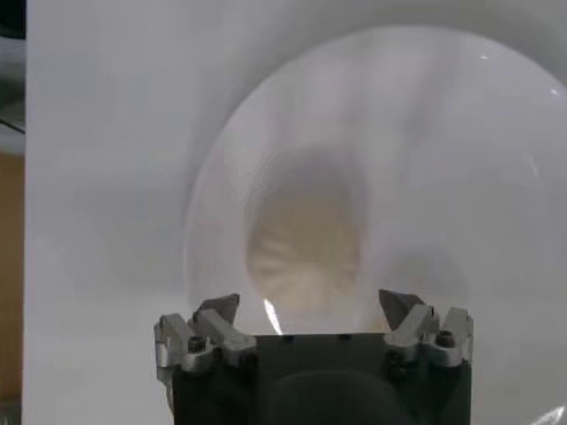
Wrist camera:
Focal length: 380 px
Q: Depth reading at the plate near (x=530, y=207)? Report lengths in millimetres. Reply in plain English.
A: Relative to the camera, the plate near (x=530, y=207) sits at a depth of 282 millimetres.
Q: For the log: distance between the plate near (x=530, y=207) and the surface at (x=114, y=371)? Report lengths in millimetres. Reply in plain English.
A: The surface at (x=114, y=371) lies at a distance from the plate near (x=530, y=207) of about 340 millimetres.
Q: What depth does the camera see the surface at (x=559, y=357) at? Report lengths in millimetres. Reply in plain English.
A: The surface at (x=559, y=357) lies at roughly 283 millimetres from the camera.
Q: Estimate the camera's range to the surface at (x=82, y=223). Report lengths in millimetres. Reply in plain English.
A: The surface at (x=82, y=223) lies at roughly 287 millimetres from the camera.
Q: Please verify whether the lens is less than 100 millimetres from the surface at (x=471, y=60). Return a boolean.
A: false
